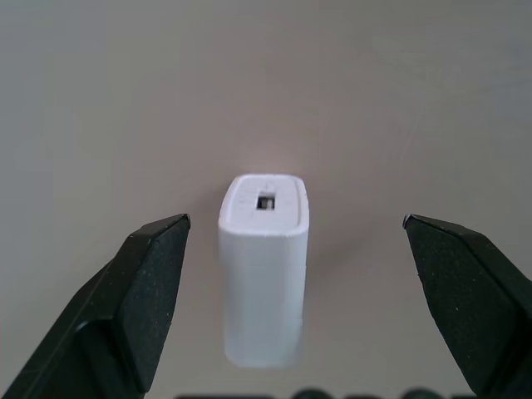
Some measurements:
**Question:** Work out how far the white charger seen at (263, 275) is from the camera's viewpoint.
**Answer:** 3.5 in

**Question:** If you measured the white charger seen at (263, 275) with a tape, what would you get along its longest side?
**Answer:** 2.5 in

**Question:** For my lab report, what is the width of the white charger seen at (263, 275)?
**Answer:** 0.9 in

